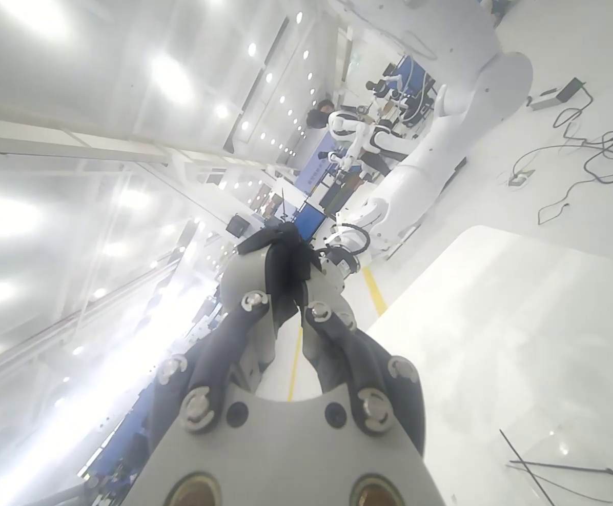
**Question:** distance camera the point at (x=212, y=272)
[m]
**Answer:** 9.65 m

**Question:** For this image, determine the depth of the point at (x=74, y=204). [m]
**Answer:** 6.48 m

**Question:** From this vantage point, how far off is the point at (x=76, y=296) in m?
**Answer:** 8.24 m

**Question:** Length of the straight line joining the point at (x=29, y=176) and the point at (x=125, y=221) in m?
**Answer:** 3.07 m

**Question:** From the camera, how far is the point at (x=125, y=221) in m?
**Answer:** 8.16 m

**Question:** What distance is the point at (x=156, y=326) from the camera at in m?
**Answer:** 8.52 m

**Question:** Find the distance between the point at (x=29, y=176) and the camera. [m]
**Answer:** 5.18 m

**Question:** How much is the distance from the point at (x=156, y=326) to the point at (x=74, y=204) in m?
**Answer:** 4.98 m

